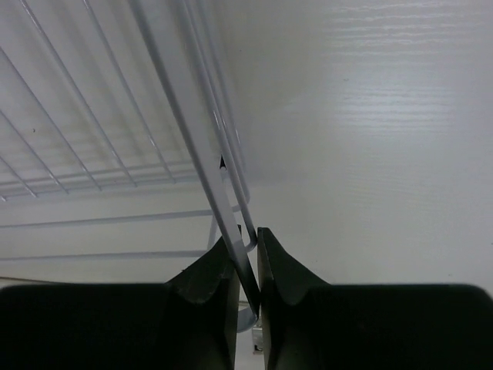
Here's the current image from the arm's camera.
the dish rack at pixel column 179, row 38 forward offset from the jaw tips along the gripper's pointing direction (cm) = 6.8
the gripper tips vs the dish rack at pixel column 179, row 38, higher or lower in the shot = lower
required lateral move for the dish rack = left
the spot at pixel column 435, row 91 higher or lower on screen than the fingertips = higher
